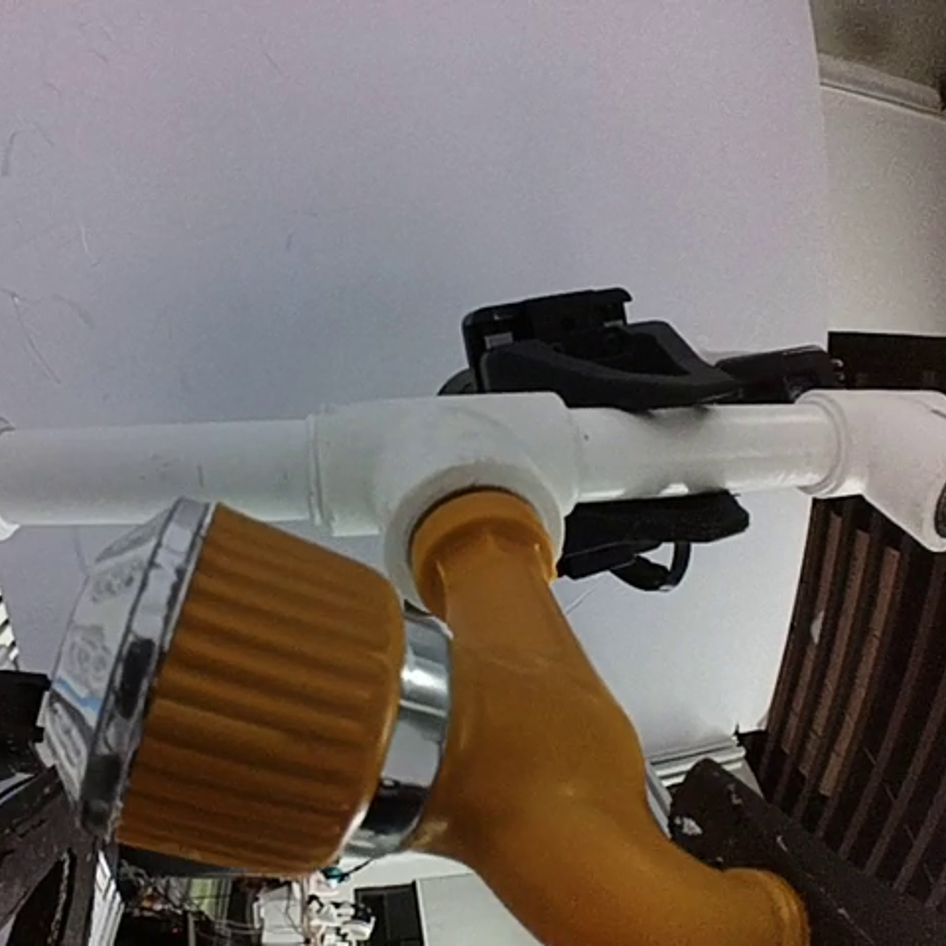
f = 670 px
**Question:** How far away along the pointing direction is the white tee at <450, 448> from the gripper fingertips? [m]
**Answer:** 0.061 m

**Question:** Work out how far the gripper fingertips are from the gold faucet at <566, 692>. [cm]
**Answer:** 3.3 cm

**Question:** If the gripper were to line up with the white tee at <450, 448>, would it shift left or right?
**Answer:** right

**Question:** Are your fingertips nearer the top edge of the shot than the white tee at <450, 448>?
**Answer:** no

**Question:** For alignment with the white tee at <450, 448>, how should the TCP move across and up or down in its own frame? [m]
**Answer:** right 0.011 m, up 0.031 m

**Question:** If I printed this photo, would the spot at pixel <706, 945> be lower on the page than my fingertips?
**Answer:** yes

